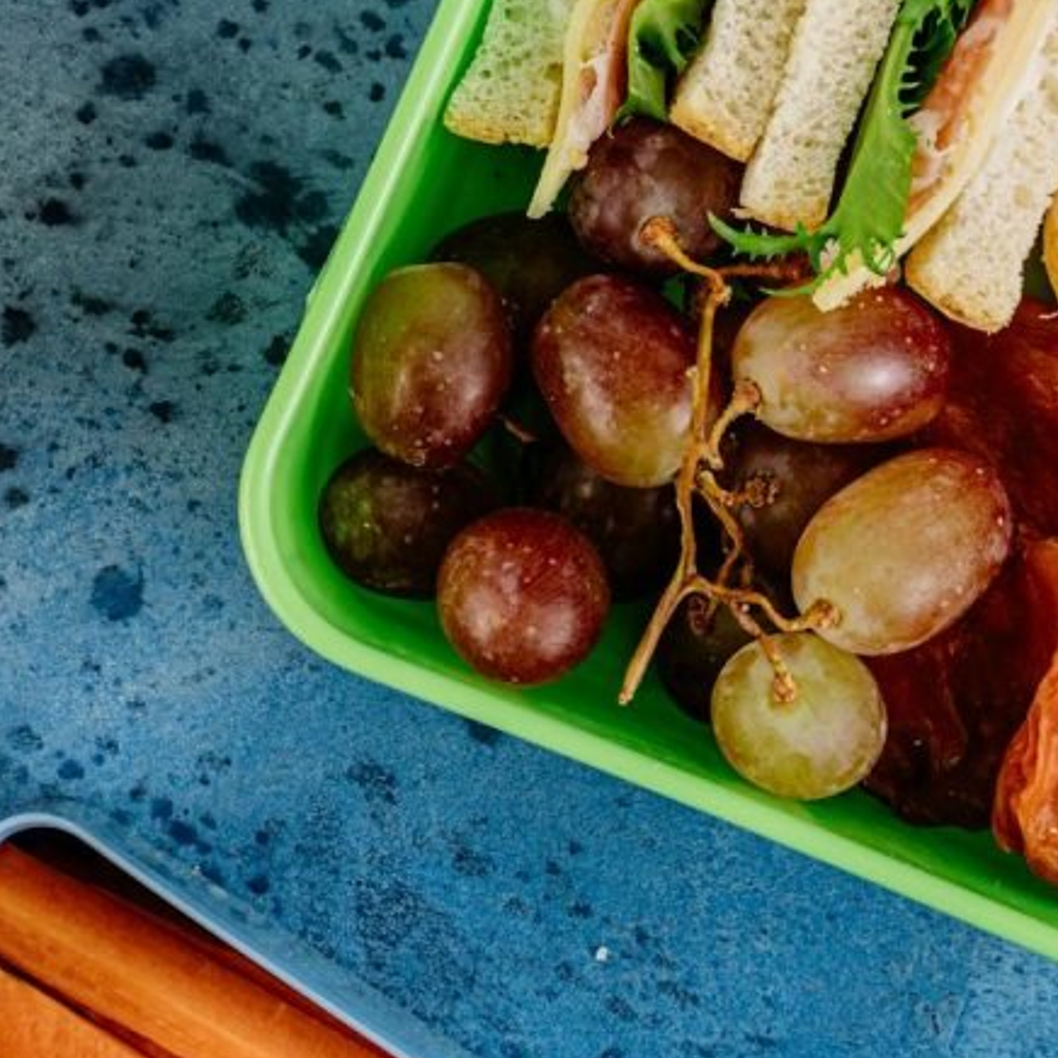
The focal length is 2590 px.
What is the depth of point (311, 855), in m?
0.403
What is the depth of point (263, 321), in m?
0.398
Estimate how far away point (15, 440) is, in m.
0.397
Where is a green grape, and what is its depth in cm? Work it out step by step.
Pixel: (906, 552)
Opposite edges: (806, 612), (1000, 479)
Size in pixels = sqrt((1000 - 806)**2 + (612 - 479)**2) = 235 px
Actual size ~ 3.0 cm
Distance = focal length * actual size / size in pixels = 2590 * 3.0 / 235 = 33.1 cm
